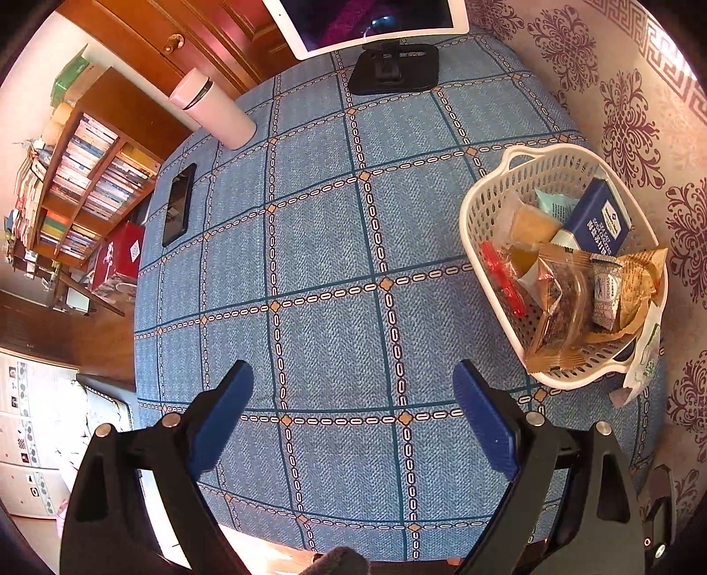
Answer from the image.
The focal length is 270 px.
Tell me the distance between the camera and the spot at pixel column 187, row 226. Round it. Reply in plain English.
Around 39 centimetres.

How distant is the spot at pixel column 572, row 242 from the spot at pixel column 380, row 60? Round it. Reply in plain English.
Just about 35 centimetres.

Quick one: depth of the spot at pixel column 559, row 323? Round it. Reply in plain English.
13 centimetres or so.

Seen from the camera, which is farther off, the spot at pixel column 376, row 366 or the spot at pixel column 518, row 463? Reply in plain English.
The spot at pixel column 376, row 366 lies farther out.

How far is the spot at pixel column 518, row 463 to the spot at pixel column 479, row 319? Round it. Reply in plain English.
Best guess: 18 centimetres.

